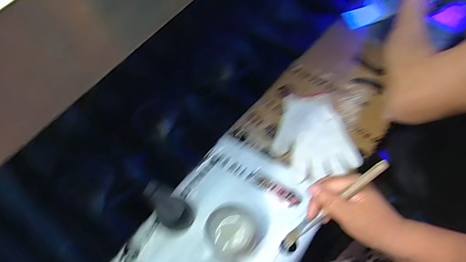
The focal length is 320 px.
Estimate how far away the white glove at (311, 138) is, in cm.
62.1
